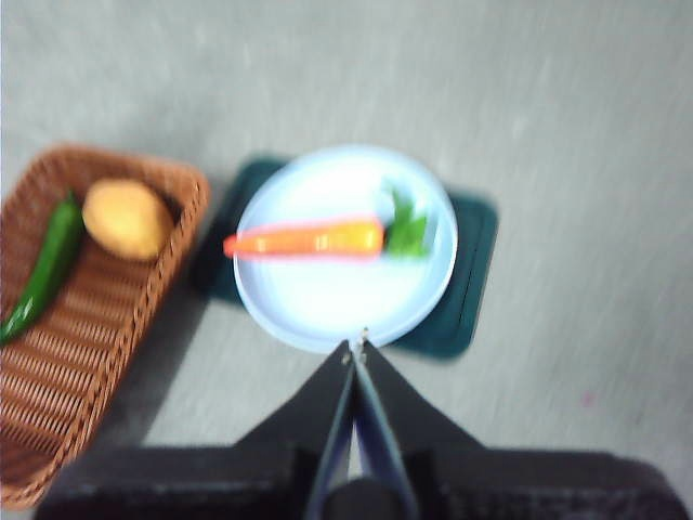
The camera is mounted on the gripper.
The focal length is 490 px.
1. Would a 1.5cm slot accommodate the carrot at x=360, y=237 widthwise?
no
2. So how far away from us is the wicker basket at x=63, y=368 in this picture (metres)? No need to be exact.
Relative to the camera, the wicker basket at x=63, y=368 sits at a depth of 0.43m.
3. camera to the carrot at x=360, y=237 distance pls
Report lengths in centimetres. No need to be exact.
The carrot at x=360, y=237 has a depth from the camera of 41cm.
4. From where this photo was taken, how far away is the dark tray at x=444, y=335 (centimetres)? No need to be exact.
The dark tray at x=444, y=335 lies at roughly 41cm from the camera.
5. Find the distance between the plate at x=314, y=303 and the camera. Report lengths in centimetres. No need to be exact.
From the lens, the plate at x=314, y=303 is about 44cm away.
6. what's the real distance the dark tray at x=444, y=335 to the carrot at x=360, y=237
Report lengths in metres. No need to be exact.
The dark tray at x=444, y=335 and the carrot at x=360, y=237 are 0.11m apart.
